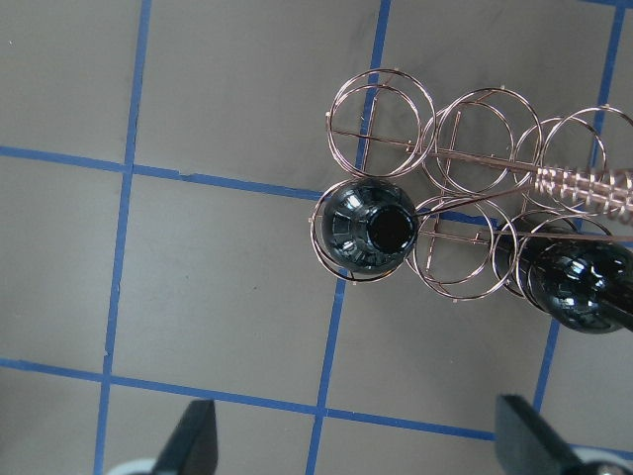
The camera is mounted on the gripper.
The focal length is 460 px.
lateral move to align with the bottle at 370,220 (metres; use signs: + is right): 0.015
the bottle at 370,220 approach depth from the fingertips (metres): 0.084
